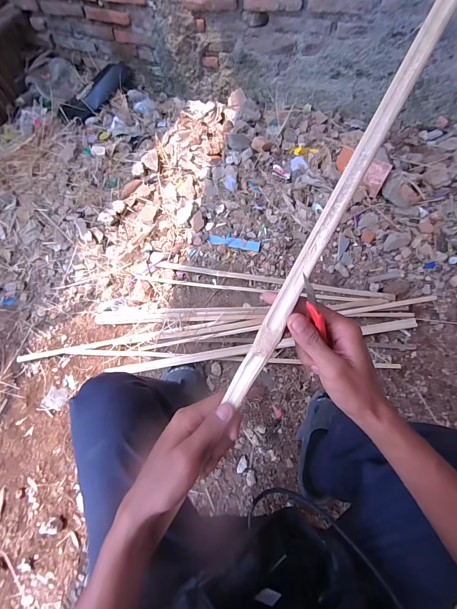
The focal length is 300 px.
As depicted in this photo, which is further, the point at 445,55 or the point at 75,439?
the point at 445,55

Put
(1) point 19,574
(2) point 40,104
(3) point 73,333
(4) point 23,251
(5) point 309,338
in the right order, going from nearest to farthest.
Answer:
(5) point 309,338
(1) point 19,574
(3) point 73,333
(4) point 23,251
(2) point 40,104

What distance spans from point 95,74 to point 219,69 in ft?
2.01

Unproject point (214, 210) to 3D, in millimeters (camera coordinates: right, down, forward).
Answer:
(-53, -363, 1160)

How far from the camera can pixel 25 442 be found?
0.89m

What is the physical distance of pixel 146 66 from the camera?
1363mm

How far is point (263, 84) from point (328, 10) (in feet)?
1.06

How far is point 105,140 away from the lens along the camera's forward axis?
4.390ft

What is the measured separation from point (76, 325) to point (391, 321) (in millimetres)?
1069

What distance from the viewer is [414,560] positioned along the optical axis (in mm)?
390

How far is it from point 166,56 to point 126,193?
0.64 meters

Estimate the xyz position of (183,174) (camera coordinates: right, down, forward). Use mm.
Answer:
(-186, -538, 1238)

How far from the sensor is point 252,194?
1162mm

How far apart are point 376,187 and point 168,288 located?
2.809ft

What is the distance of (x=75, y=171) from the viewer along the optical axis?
1262 millimetres

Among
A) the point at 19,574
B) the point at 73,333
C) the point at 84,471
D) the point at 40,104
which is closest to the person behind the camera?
the point at 84,471

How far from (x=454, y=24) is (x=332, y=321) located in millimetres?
1397

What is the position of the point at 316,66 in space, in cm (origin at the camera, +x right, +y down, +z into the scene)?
(35.5, -95.8, 120.5)

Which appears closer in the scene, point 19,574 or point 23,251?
point 19,574

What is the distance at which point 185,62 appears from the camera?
129.2 centimetres

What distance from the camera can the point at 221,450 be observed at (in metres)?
0.32

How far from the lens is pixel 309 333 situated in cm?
29.1

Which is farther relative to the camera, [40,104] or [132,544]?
[40,104]
